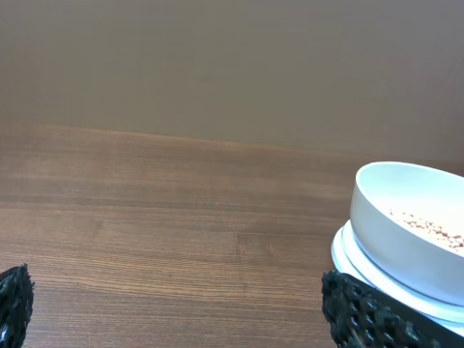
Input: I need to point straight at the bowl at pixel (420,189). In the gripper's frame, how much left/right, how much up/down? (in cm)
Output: Right by 27.1 centimeters; down by 10.2 centimeters.
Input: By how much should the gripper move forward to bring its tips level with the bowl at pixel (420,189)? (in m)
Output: Roughly 0.245 meters.
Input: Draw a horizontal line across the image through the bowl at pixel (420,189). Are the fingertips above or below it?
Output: Below.
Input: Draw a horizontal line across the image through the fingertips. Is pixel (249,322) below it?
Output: Yes.
